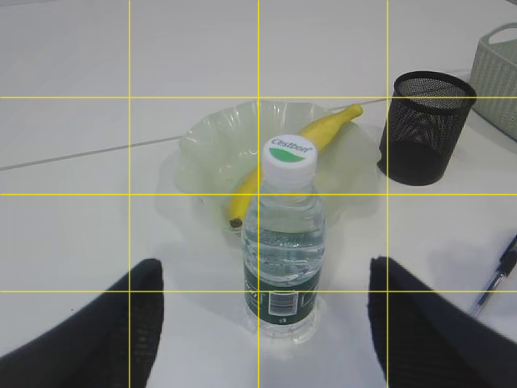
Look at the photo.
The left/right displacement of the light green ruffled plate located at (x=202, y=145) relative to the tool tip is 6.8 cm left.
